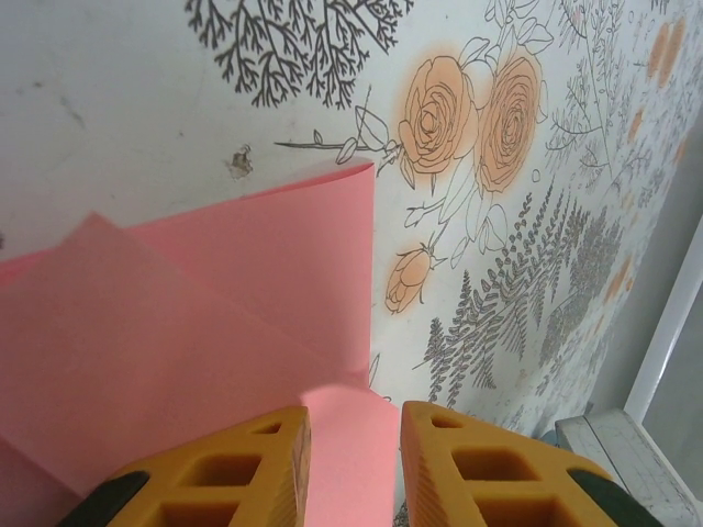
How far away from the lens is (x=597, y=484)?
59 millimetres

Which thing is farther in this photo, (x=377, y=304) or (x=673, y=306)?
(x=673, y=306)

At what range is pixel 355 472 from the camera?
0.12 m

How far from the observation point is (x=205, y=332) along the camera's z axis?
6.8 cm

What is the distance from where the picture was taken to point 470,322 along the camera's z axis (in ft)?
0.51

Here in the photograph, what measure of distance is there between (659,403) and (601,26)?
2.050 feet

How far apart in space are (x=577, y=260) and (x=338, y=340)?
0.21 metres

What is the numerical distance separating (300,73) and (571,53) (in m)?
0.12

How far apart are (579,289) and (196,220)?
283 millimetres

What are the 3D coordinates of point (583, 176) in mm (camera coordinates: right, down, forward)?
(112, -41, 203)

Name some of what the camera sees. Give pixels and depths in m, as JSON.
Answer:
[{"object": "sheet", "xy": [198, 329], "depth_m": 0.067}]

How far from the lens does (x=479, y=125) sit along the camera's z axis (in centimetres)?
11.4

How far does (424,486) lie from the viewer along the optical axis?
0.231 ft

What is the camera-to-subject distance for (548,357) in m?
0.28

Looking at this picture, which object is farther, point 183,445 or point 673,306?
point 673,306

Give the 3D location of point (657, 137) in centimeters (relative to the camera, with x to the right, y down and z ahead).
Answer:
(23.0, -9.4, 31.8)

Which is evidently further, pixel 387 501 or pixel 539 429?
pixel 539 429

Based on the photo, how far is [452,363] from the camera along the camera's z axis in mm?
154
